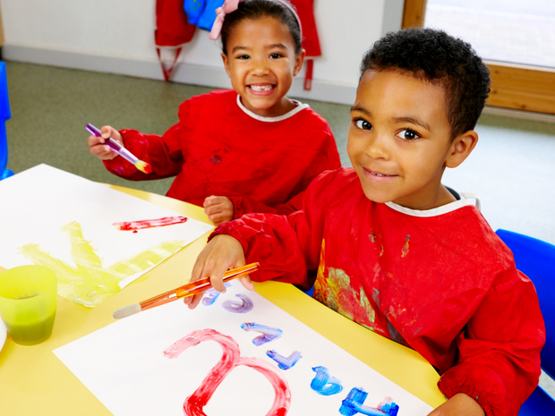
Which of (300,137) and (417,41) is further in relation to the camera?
(300,137)

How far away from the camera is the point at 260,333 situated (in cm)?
78

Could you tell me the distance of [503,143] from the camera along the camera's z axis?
9.48ft

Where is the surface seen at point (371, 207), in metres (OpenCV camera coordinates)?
(0.15, 0.00, 0.93)

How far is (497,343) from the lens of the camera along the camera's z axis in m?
0.76

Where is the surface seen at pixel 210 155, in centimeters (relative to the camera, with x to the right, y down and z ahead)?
(-16, -12, 137)

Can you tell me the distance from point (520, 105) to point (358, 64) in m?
0.91

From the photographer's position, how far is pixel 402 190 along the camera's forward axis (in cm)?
84

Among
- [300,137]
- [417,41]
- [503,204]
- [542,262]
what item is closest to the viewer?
[417,41]

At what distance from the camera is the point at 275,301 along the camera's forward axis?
85 centimetres

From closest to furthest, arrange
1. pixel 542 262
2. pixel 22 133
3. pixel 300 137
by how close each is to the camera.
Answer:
pixel 542 262 < pixel 300 137 < pixel 22 133

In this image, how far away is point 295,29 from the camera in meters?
1.33

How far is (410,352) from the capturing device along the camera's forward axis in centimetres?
76

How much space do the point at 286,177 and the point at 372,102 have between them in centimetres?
54

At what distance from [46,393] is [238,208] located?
574 millimetres

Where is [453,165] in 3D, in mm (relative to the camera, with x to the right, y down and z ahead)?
(263, -63, 873)

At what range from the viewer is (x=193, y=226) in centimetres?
103

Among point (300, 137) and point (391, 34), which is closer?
point (391, 34)

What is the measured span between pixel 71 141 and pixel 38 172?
5.52 feet

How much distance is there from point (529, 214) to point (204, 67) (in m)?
1.99

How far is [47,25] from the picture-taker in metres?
3.58

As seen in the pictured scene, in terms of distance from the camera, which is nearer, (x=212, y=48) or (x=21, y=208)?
(x=21, y=208)

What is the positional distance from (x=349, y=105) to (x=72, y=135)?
150cm
